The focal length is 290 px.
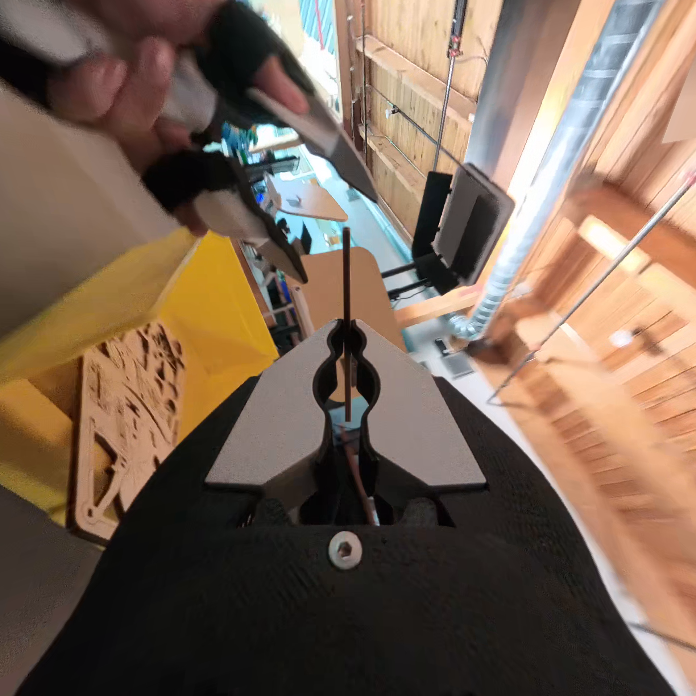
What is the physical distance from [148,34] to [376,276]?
0.614 meters

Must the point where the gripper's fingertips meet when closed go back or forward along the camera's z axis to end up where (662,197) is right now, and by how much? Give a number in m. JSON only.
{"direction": "forward", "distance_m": 1.866}

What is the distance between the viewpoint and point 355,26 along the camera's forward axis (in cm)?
466.6

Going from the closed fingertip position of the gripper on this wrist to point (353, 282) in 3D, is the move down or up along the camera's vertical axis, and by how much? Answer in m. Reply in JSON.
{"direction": "up", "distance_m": 0.141}

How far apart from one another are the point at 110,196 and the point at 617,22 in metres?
2.231

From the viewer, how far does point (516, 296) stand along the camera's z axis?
3335 mm

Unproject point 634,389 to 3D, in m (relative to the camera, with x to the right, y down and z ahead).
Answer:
(2.569, 0.369, 2.621)

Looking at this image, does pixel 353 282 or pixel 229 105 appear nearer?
pixel 229 105

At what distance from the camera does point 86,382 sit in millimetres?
142

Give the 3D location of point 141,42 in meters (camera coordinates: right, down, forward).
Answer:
(-0.088, -0.131, 0.125)

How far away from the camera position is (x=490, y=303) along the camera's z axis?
2931 millimetres

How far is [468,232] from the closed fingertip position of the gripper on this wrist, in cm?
77.5

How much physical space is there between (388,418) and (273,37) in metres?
0.181

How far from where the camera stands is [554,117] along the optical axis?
1977 millimetres

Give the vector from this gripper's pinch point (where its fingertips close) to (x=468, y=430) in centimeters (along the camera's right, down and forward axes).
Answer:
(3.2, 3.5, -7.6)

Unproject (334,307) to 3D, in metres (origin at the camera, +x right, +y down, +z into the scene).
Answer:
(-0.031, -0.091, 0.665)

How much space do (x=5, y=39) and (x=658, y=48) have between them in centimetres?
313.1

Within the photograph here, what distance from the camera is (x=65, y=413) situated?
0.413 feet

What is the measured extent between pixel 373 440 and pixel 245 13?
189 millimetres

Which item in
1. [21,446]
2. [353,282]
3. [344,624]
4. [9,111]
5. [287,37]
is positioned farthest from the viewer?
[287,37]

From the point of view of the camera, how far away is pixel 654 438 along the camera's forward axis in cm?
247.8

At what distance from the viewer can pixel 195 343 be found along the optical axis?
39.6 cm

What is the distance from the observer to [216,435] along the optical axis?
76 mm

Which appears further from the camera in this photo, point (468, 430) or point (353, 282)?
point (353, 282)

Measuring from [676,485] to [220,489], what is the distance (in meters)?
3.596

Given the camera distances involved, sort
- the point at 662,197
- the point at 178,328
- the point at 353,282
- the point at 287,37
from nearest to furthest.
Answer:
1. the point at 178,328
2. the point at 353,282
3. the point at 662,197
4. the point at 287,37
